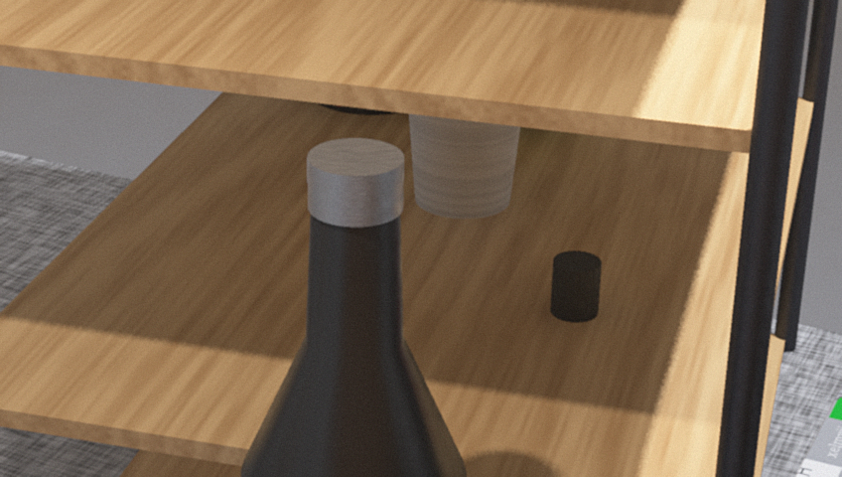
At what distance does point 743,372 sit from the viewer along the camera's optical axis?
0.62 meters

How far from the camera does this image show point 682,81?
0.63 meters

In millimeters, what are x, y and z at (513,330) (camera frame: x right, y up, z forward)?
(39, -38, 779)

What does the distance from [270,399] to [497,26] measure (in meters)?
0.17

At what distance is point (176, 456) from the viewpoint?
0.96 metres

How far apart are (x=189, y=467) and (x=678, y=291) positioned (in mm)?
285

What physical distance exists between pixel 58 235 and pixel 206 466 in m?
0.31

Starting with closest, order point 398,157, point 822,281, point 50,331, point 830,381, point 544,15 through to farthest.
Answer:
point 398,157 < point 544,15 < point 50,331 < point 830,381 < point 822,281

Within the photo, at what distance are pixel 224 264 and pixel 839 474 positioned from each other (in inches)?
12.46

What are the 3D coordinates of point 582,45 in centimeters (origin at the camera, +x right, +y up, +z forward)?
(5.7, 6.8, 65.8)

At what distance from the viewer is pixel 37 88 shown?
3.29 meters

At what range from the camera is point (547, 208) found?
89.1cm

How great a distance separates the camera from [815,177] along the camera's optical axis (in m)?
1.05

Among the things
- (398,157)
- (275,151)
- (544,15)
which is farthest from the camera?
(275,151)

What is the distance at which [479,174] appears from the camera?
86.7 cm

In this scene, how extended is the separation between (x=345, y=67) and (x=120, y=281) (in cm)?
22.1

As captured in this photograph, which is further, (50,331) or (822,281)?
(822,281)

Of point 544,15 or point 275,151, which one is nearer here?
point 544,15

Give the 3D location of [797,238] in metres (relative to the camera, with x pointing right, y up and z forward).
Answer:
(0.215, 0.000, 1.060)

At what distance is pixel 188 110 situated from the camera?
321.3 cm

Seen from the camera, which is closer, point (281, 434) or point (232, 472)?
point (281, 434)

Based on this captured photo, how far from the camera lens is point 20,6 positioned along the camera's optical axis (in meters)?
0.68

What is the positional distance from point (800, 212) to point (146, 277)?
412mm
